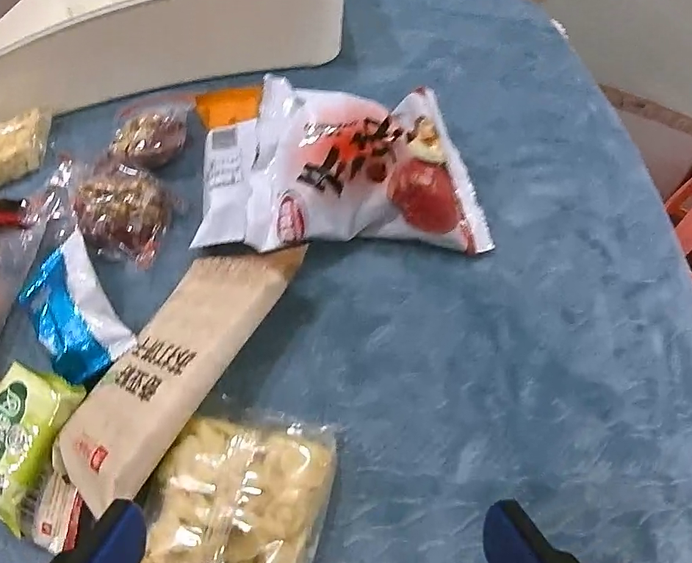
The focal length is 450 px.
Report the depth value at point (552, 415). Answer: approximately 6.9 inches
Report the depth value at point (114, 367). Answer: approximately 6.8 inches
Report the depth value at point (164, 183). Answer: approximately 9.8 inches
